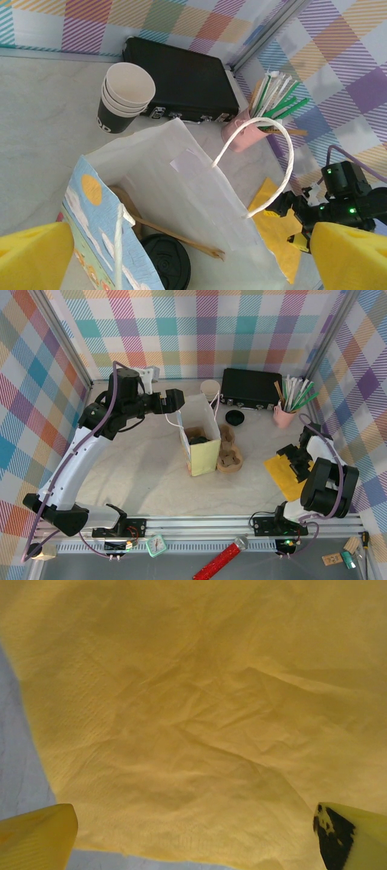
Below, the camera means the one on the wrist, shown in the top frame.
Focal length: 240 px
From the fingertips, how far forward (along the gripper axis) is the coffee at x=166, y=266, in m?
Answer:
0.140m
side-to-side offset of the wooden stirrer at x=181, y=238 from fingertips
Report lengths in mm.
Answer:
left by 12mm
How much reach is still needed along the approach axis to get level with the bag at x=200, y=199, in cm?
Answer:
16.8cm
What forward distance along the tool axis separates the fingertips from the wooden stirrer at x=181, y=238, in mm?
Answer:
178mm
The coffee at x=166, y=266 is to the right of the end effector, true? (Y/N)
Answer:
N
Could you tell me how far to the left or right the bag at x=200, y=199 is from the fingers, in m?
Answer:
right by 0.013m
